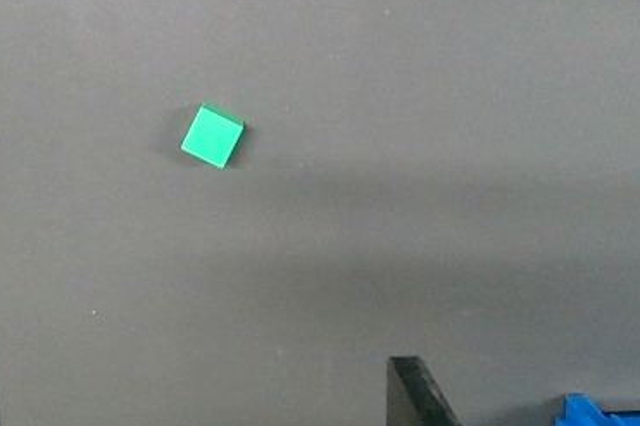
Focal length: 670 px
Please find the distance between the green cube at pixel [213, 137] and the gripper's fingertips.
Around 34.0 centimeters
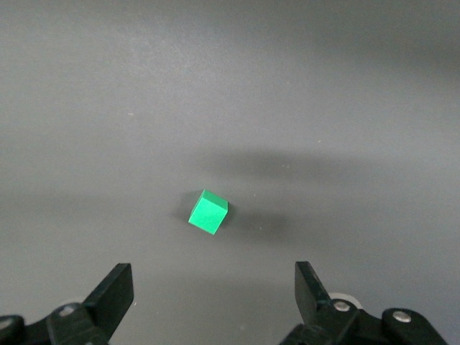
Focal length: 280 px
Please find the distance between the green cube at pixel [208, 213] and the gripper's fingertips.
Around 16.3 centimeters
